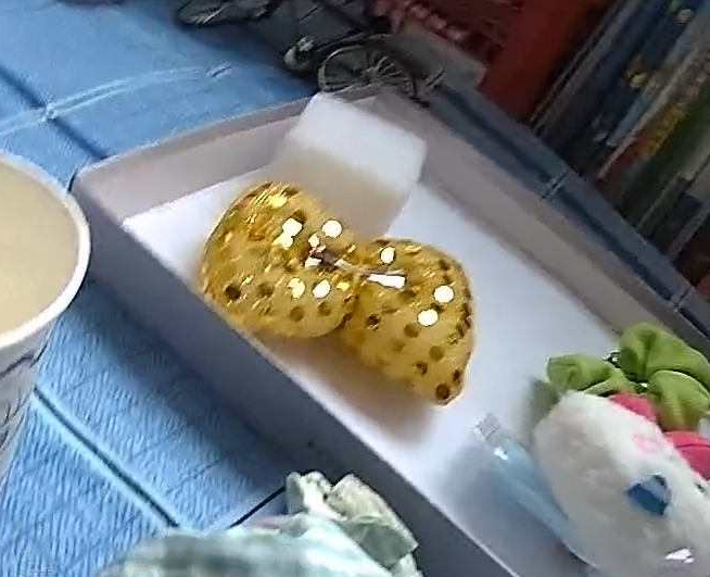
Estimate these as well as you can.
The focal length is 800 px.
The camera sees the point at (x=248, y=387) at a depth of 0.270 metres.
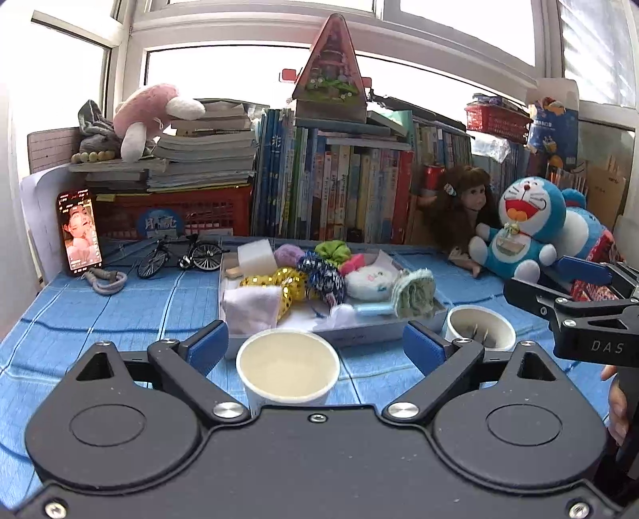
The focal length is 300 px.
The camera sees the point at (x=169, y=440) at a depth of 0.045 metres.
